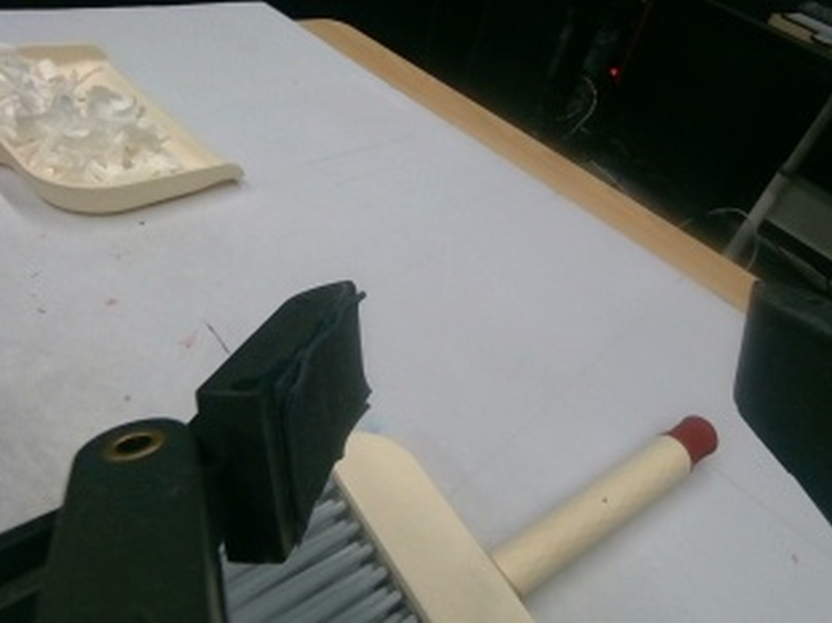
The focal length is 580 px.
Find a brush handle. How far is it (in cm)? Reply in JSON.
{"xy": [624, 490], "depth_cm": 25.0}
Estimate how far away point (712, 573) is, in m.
0.26
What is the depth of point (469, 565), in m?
0.20
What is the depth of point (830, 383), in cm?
7.7
